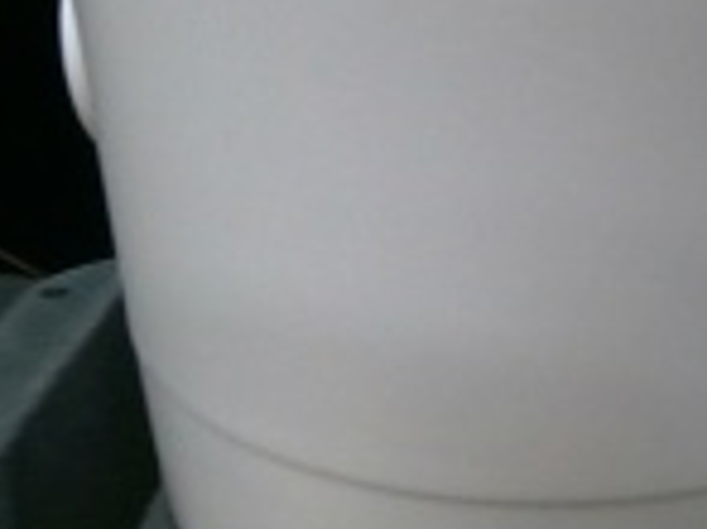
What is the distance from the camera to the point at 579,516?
6.3 cm

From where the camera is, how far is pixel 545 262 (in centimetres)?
5.6

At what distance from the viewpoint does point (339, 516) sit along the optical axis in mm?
67

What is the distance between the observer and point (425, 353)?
2.34 inches

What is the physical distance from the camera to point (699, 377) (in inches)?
2.33

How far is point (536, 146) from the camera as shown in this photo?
0.173 feet

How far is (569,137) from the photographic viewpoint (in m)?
0.052

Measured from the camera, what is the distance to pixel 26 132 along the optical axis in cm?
132.6
